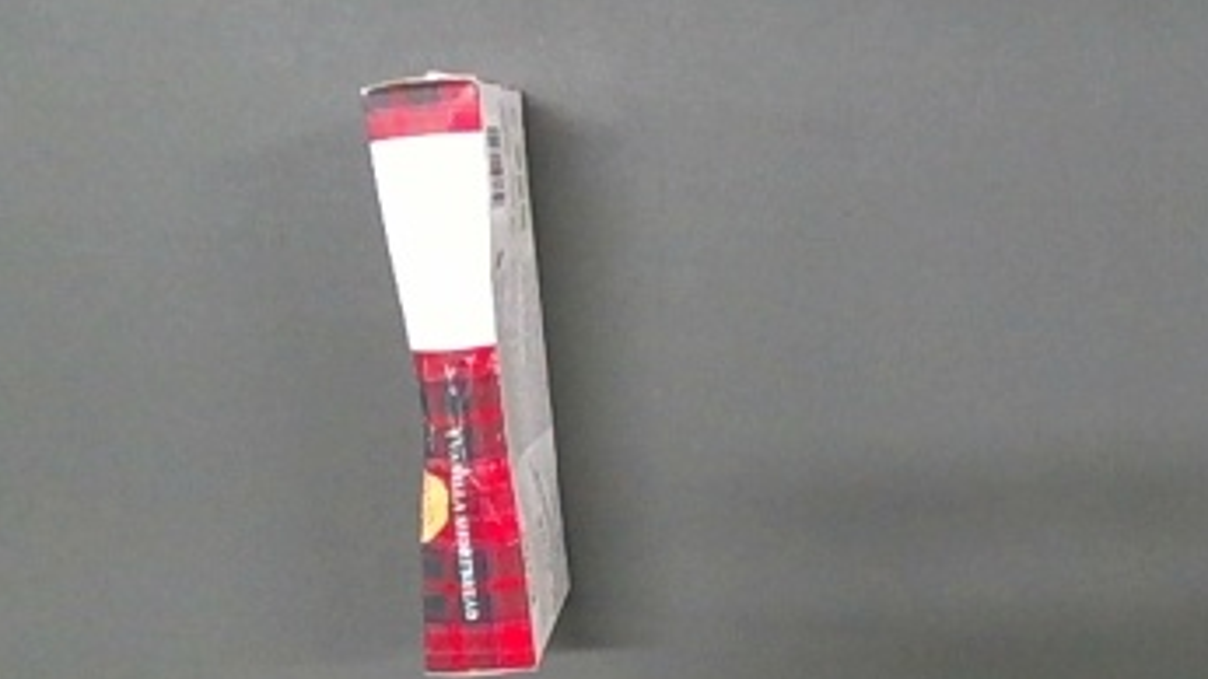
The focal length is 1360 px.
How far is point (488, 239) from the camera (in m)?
0.45
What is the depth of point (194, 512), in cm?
54.8
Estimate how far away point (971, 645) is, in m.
0.56
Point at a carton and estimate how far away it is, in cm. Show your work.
Position in the image: (467, 386)
Edges: (439, 73), (506, 675)
Size in pixels = √((506 − 439)² + (675 − 73)²) = 606 px
Real size ≈ 21.3 cm
Distance from the camera = focal length × real size ÷ size in pixels = 1360 × 21.3 ÷ 606 = 47.8 cm
